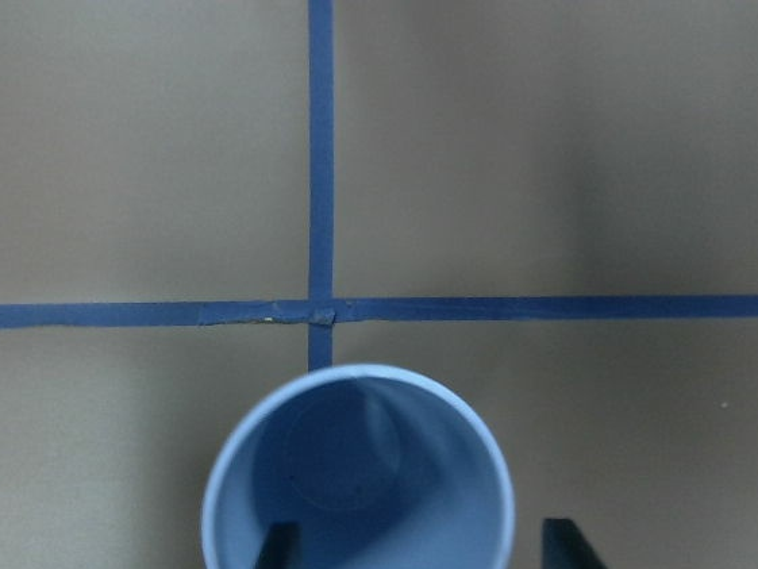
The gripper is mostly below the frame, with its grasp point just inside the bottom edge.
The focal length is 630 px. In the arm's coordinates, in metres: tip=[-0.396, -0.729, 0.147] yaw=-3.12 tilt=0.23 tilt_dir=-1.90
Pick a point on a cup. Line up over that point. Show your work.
Cup: at (372, 456)
Spot straight below the gripper: (378, 479)
Error right in the picture ≈ -0.003 m
Error up in the picture ≈ 0.011 m
Picture right, in the arm's axes = (cos(yaw), sin(yaw)) = (cos(-3.12), sin(-3.12)) = (-1.000, -0.022)
Picture up, in the arm's axes = (-sin(yaw), cos(yaw)) = (0.022, -1.000)
Move = error right × picture right + error up × picture up = -0.003 × (-1.000, -0.022) + 0.011 × (0.022, -1.000) = (0.003, -0.011) m
Target = tip + move = (-0.396, -0.729) + (0.003, -0.011) = (-0.393, -0.740) m
Length of the move = √(0.003² + (-0.011)²) = 0.011 m
Lined up already (within 0.02 m)? 0.011 < 0.02, so yes
